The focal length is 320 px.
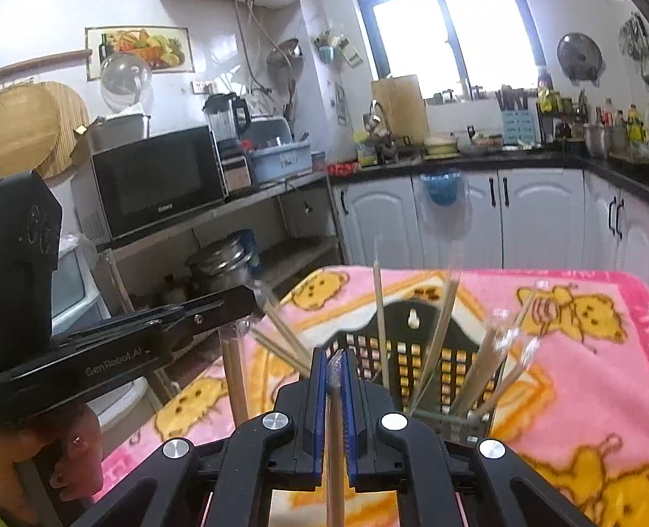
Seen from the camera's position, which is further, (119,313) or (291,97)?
(291,97)

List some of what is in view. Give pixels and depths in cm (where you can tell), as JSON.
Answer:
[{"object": "pink blanket", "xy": [594, 406]}, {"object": "black basket", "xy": [402, 354], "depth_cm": 29.3}]

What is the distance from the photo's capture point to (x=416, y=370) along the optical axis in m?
0.29

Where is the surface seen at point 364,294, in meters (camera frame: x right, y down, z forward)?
(0.084, 0.064, 0.662)

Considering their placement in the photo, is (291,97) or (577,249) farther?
(291,97)

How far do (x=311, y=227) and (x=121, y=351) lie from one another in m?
1.71

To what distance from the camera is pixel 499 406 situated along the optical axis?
0.989 ft

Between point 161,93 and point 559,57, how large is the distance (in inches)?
82.33

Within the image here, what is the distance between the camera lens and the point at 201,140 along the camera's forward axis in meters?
0.90

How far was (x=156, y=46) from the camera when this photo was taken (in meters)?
1.09

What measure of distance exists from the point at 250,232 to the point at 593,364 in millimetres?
1315

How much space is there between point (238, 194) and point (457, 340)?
3.452ft

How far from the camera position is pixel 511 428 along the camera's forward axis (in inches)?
10.48

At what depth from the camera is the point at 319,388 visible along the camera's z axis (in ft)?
0.30

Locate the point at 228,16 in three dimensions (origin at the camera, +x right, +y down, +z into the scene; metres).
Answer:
(-0.565, -1.442, 1.374)

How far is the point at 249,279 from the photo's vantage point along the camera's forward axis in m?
1.18

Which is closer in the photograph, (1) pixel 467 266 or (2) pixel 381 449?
(2) pixel 381 449

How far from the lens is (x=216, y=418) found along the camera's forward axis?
1.300ft
